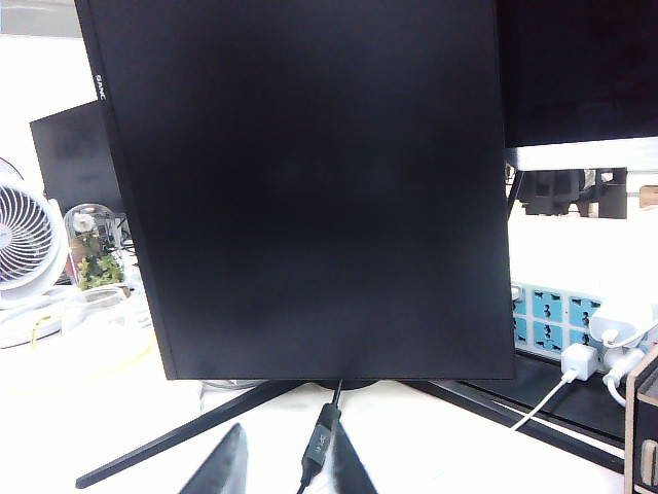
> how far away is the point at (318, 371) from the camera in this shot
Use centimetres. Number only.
47.3
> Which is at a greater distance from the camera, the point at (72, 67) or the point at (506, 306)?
point at (72, 67)
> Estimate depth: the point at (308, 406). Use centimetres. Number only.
51.5
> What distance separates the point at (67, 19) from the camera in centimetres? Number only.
265.0
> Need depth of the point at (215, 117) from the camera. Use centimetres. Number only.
41.7
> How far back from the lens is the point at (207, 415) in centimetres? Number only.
51.2
